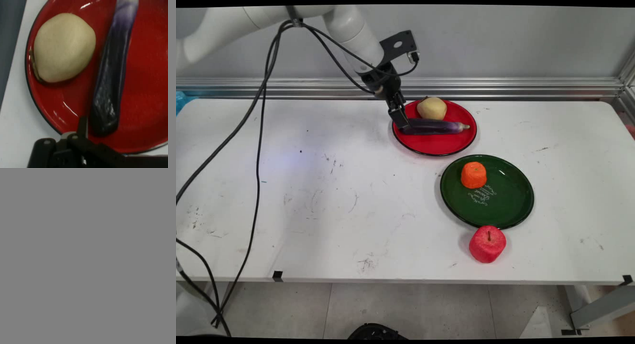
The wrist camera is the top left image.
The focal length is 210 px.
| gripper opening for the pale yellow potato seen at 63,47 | 3 inches |
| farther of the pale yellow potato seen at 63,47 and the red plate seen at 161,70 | the red plate |
